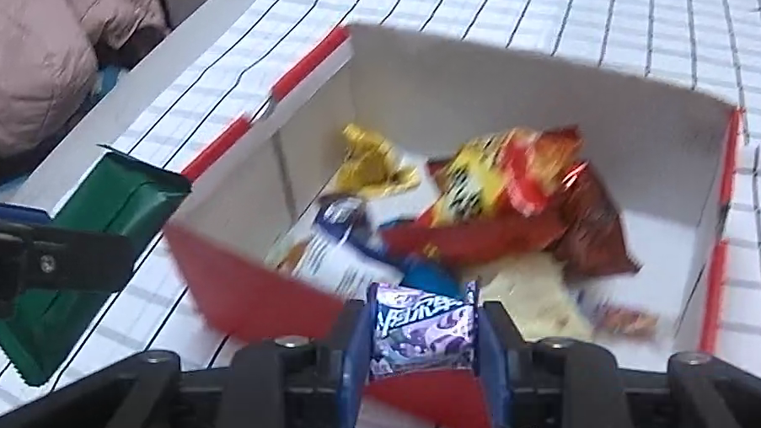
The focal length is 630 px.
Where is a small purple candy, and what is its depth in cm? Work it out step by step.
Position in the image: (423, 326)
Edges: (421, 291), (423, 371)
Span in the image = sqrt((423 - 421)^2 + (371 - 291)^2) = 80 px
Real span ≈ 2.0 cm
Depth = focal length * real span / span in the image = 630 * 2.0 / 80 = 15.8 cm
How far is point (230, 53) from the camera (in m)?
0.645
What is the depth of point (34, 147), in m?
0.943
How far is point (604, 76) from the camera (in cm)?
38.9
